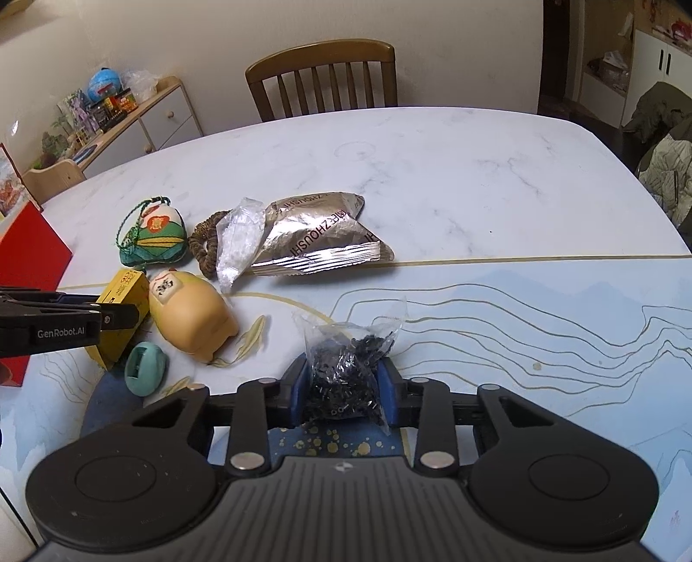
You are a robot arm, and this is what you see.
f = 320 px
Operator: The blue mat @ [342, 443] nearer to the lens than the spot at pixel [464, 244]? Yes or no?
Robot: yes
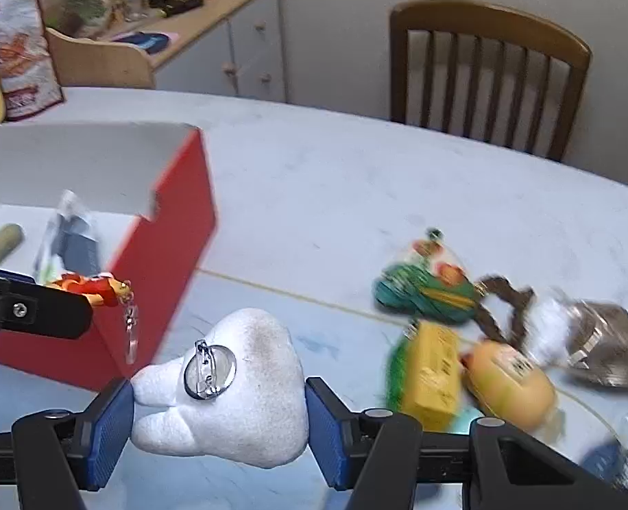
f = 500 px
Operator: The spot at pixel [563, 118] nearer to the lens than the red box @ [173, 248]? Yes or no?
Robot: no
